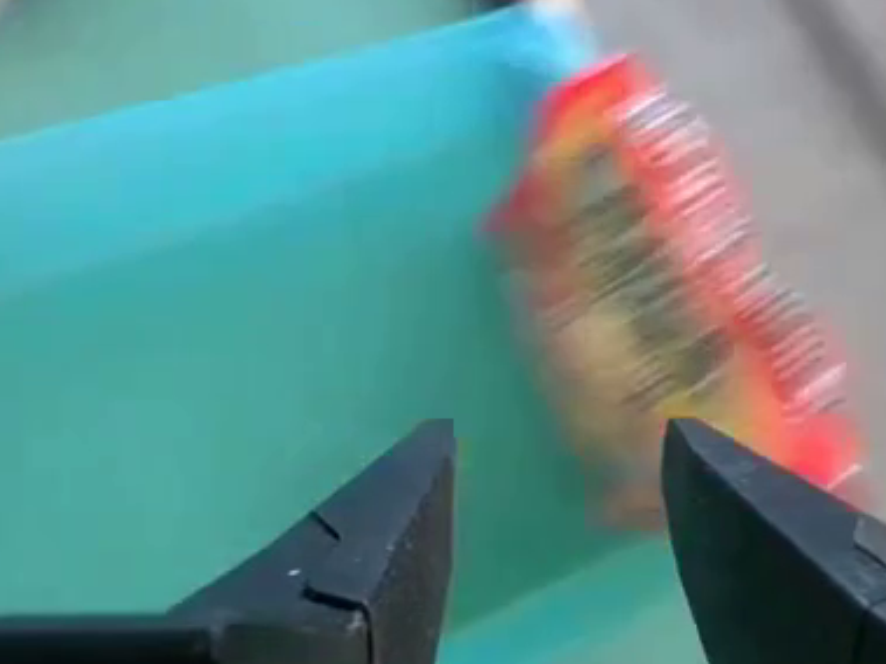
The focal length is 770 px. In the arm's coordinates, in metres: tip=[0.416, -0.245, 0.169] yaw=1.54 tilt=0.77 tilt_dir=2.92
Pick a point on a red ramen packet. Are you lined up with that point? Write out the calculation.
Red ramen packet: pixel (683, 298)
Where the gripper would land, going straight down: (448, 571)
Offset right in the image ~ 0.052 m
Offset up in the image ~ 0.066 m
Image right, in the arm's axes = (cos(yaw), sin(yaw)) = (cos(1.54), sin(1.54)) = (0.031, 1.000)
Image up, in the arm's axes = (-sin(yaw), cos(yaw)) = (-1.000, 0.031)
Move = offset right * image right + offset up * image up = 0.052 * (0.031, 1.000) + 0.066 * (-1.000, 0.031) = (-0.064, 0.054) m
Target = tip + move = (0.416, -0.245) + (-0.064, 0.054) = (0.352, -0.191) m
Length of the move = sqrt((-0.064)**2 + 0.054**2) = 0.084 m
Lined up (within 0.02 m)? 0.084 >= 0.02, so no
